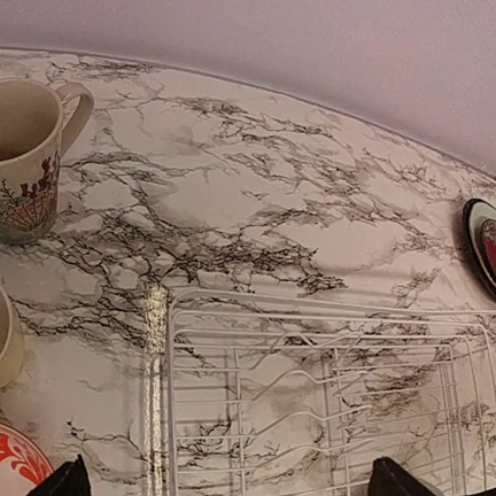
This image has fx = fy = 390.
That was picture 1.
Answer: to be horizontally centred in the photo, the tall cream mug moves right.
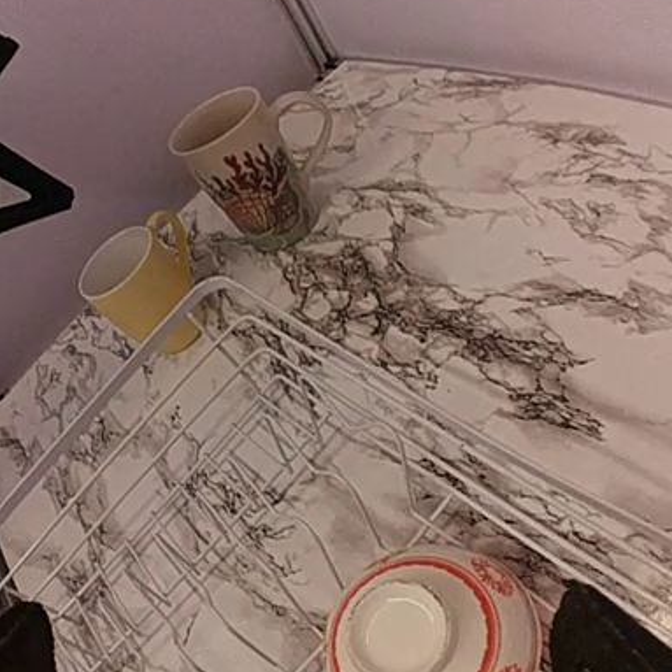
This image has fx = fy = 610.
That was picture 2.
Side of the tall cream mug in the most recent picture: left.
